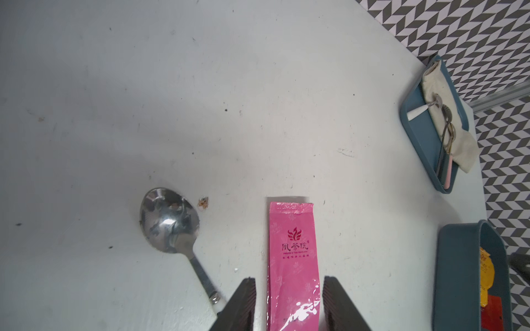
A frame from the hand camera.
Sideways, where's the spoon at (169, 223) compared to the fingertips?
Left by 8.1 cm.

Please tell me the depth of the plain pink sachet at (292, 252) as seen from the camera.
20.1 cm.

Find the left/right offset of the plain pink sachet at (292, 252) relative to the tips of the gripper.
Right by 2.3 cm.

Looking down the gripper's axis, how far ahead of the tips is the spoon at (169, 223)?
5.0 cm.

